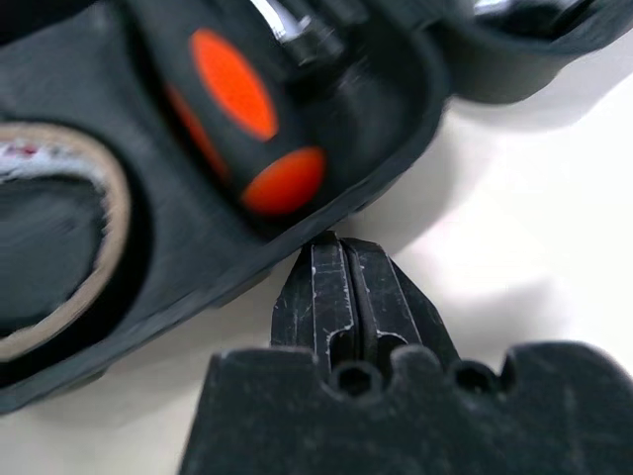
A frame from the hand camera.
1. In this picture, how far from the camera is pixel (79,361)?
0.077 metres.
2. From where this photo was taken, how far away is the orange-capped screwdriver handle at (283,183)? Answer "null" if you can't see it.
0.096 metres.
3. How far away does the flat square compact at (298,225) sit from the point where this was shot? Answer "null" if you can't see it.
null
